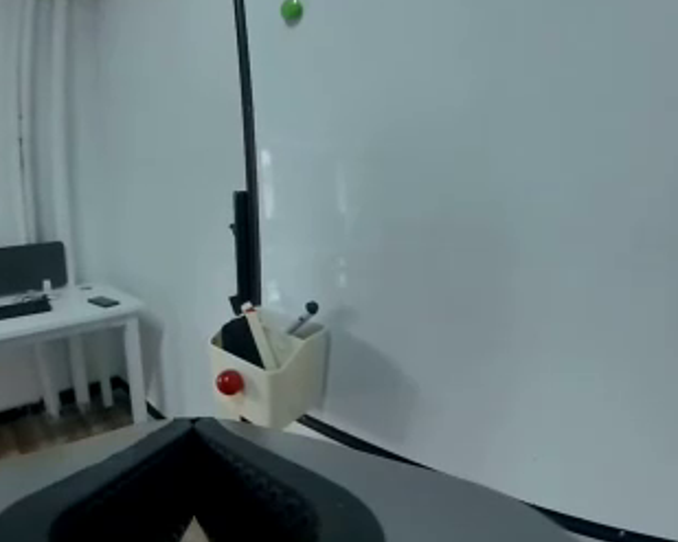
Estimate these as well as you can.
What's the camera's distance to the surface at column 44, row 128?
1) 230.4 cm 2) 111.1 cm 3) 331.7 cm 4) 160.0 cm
2)

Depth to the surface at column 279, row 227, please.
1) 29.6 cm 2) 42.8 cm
2)

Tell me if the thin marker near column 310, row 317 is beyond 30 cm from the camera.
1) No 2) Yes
2)

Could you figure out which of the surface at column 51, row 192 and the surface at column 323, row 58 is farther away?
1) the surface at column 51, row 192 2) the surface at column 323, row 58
1)

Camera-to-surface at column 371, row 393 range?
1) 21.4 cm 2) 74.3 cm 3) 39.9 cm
3)

